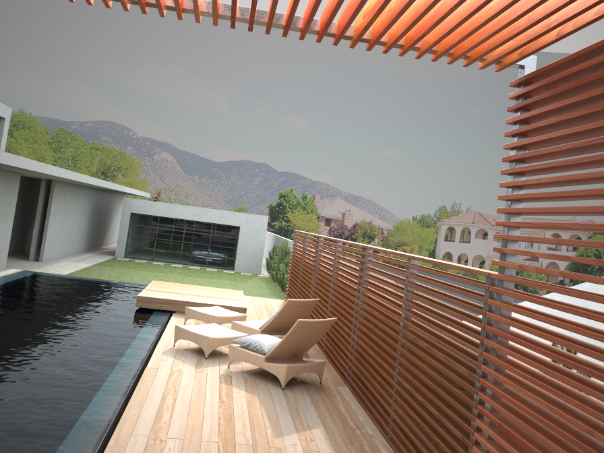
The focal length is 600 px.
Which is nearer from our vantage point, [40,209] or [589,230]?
[589,230]

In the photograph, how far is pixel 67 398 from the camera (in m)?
5.75

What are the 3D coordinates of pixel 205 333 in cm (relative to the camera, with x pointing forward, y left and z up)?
(820, 130, -144)

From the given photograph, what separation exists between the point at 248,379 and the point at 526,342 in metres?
4.37

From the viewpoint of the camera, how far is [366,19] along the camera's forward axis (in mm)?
3374

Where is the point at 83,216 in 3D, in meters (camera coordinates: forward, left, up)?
(26.78, 9.82, 0.45)

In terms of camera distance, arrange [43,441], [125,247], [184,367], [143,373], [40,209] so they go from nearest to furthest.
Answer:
[43,441]
[143,373]
[184,367]
[40,209]
[125,247]

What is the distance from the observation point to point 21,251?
23510 millimetres

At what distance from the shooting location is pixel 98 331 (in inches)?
342

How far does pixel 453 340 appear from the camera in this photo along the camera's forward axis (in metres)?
4.46

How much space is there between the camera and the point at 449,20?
329cm

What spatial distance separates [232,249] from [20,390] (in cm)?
2269

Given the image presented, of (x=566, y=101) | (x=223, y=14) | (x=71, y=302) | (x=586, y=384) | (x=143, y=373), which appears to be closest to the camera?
(x=586, y=384)

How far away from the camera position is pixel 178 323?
10.1 m

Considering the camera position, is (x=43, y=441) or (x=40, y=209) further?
(x=40, y=209)

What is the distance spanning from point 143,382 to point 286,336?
1.63 metres

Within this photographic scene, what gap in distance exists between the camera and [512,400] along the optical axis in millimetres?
3536

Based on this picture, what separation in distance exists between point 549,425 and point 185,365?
16.9ft

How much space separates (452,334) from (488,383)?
0.74m

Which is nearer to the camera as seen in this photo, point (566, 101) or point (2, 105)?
point (566, 101)

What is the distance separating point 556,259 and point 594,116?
0.78 meters

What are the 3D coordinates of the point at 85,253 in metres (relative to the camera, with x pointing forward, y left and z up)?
(27.24, 9.88, -1.23)

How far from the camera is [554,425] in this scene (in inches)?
122
